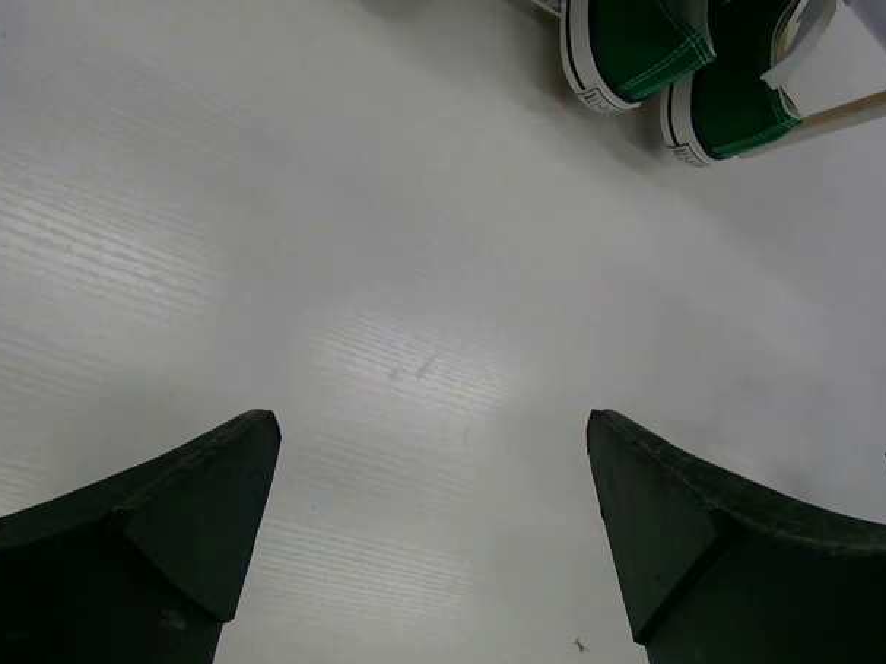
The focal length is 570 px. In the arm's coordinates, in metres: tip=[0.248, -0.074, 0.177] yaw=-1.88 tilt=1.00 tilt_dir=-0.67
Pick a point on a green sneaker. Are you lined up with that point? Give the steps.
Green sneaker: pixel (626, 50)
Where the gripper would land if lowered straight down: (285, 396)
Gap right in the picture ≈ 0.166 m
Gap up in the picture ≈ 0.190 m
Picture right, in the arm's axes = (cos(yaw), sin(yaw)) = (cos(-1.88), sin(-1.88)) = (-0.304, -0.953)
Picture up, in the arm's axes = (-sin(yaw), cos(yaw)) = (0.953, -0.304)
Move = gap right · picture right + gap up · picture up = 0.166 · (-0.304, -0.953) + 0.190 · (0.953, -0.304) = (0.131, -0.216) m
Target = tip + move = (0.248, -0.074) + (0.131, -0.216) = (0.379, -0.290) m
Distance to move = √(0.131² + (-0.216)²) = 0.253 m
Lined up (within 0.02 m)? 0.253 ≥ 0.02, so no
